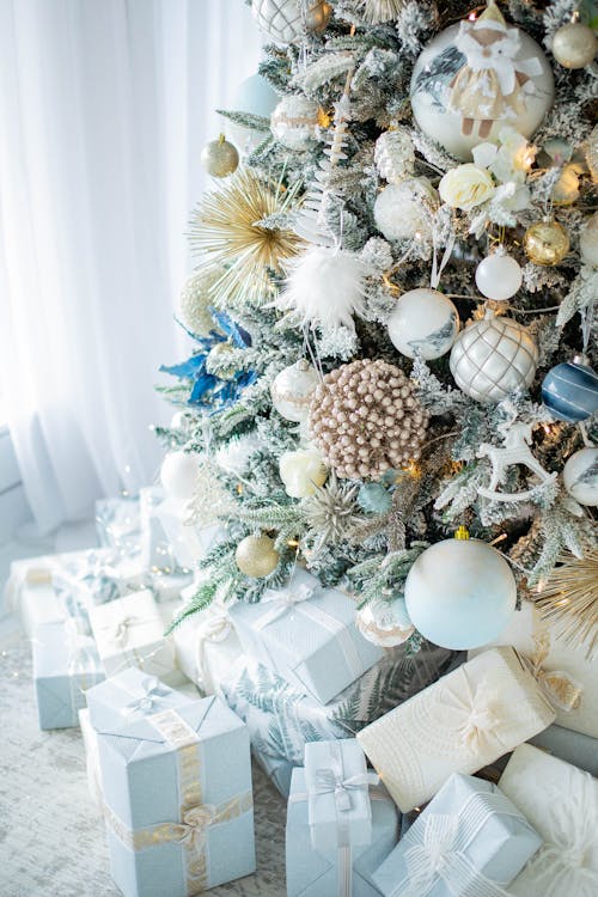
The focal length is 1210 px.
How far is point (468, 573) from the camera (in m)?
1.504
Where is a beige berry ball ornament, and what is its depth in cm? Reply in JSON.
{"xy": [367, 419], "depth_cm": 150.8}
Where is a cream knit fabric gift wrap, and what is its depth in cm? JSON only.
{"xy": [456, 725], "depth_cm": 164.9}
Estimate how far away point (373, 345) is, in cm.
162.7
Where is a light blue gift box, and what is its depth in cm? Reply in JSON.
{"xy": [306, 636], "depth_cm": 169.5}
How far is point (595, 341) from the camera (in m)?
1.477
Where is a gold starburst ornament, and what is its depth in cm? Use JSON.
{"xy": [245, 237], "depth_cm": 173.1}
